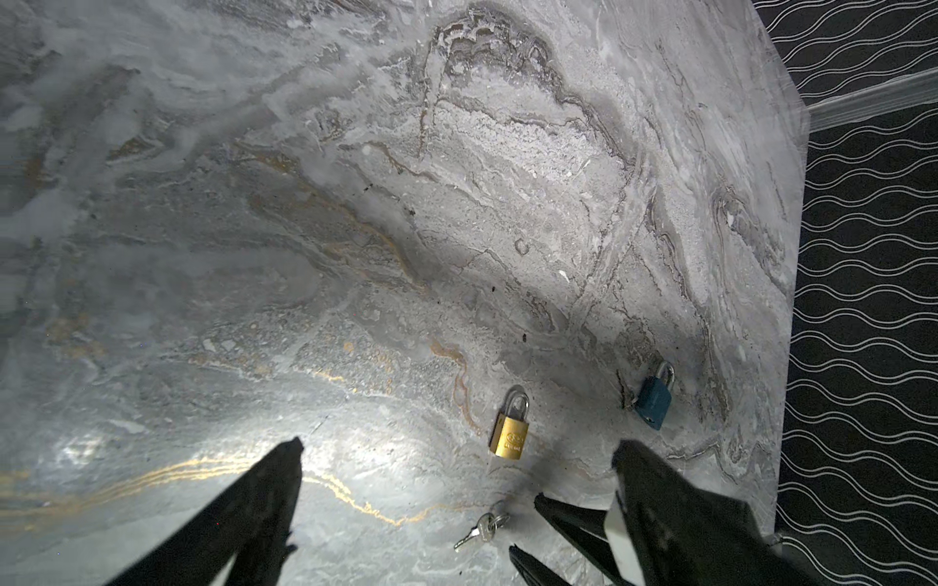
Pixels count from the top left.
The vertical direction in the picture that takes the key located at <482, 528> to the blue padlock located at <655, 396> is up.
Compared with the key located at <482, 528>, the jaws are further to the left in the image.
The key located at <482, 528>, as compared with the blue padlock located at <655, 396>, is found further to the left in the image.
